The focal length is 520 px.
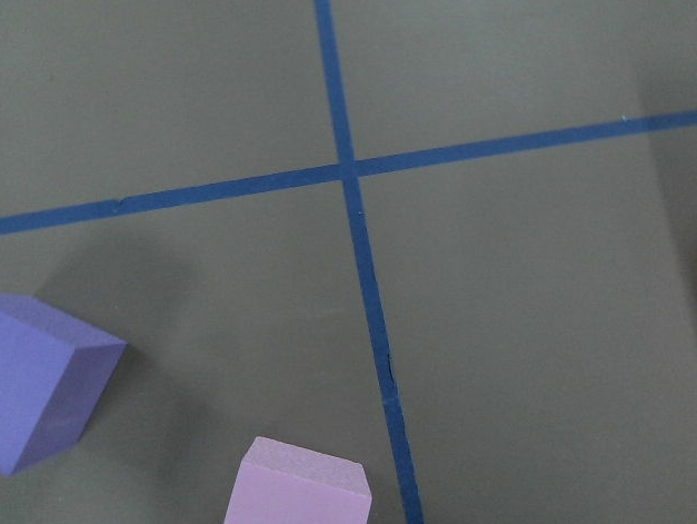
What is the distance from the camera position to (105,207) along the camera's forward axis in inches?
11.72

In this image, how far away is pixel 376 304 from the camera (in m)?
0.300

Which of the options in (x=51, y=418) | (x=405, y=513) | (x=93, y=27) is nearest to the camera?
(x=51, y=418)

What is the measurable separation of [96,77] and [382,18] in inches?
6.97

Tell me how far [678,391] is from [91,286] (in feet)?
1.137

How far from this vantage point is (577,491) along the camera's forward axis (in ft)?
0.961

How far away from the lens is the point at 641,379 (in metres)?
0.303

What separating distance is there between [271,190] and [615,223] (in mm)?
209

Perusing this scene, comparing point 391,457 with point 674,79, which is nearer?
point 391,457

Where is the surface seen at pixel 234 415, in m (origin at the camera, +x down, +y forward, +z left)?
(0.086, 0.288, 0.064)

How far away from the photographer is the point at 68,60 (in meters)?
0.307

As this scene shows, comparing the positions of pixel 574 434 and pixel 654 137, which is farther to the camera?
pixel 654 137

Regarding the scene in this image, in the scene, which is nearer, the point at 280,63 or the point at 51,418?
the point at 51,418

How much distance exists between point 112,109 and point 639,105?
32.4 centimetres

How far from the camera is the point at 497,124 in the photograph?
31.8cm

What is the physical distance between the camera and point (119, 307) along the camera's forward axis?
0.958 ft

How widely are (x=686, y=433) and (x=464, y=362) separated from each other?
138mm

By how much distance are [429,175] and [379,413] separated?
143 mm

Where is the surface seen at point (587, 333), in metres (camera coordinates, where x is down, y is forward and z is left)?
(0.042, 0.305, -0.142)

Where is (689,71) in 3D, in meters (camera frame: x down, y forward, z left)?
(-0.123, 0.331, -0.220)

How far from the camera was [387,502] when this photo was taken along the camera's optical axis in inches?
11.27

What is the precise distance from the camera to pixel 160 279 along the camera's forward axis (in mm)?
295

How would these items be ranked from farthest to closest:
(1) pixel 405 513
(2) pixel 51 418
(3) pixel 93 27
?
(3) pixel 93 27, (1) pixel 405 513, (2) pixel 51 418
